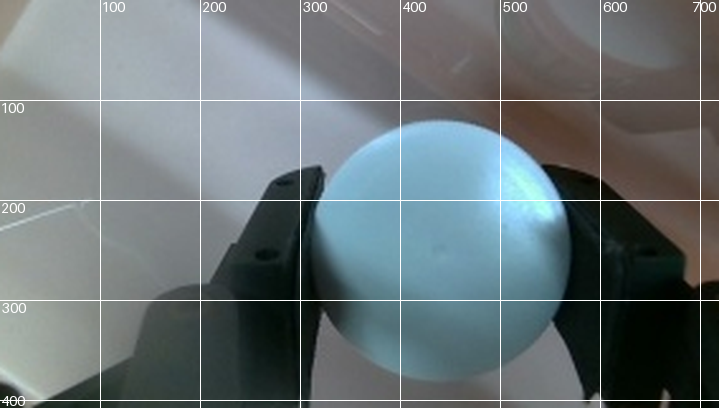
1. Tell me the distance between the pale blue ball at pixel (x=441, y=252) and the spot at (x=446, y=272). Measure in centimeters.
0.3 cm
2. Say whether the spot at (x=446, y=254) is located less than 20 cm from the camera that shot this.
yes
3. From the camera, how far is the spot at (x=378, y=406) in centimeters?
16.6 cm
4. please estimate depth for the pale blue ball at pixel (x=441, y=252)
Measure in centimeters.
8.3 cm
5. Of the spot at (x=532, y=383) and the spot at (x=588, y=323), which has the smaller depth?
the spot at (x=588, y=323)
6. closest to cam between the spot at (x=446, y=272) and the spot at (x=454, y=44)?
the spot at (x=446, y=272)
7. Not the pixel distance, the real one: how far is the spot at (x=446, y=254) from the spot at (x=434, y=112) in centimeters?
7.5 cm
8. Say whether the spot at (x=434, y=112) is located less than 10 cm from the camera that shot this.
no
